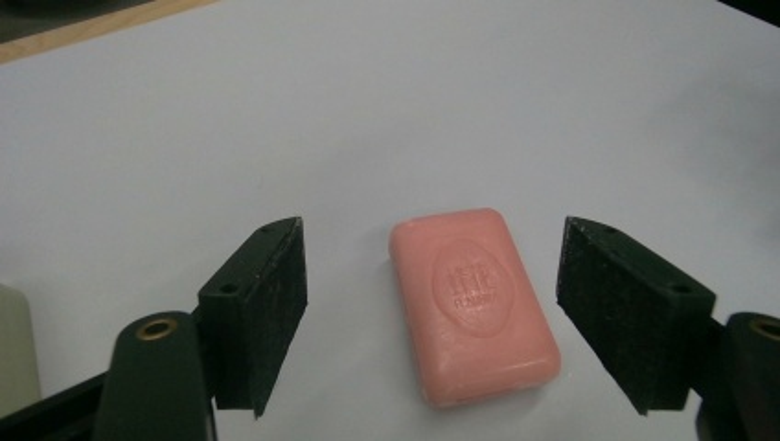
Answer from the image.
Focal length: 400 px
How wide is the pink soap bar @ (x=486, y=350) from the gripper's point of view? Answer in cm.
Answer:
Somewhere near 5.1 cm.
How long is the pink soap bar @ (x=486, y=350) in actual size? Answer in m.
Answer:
around 0.076 m
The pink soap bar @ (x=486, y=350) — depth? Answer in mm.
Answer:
Estimated at 147 mm.
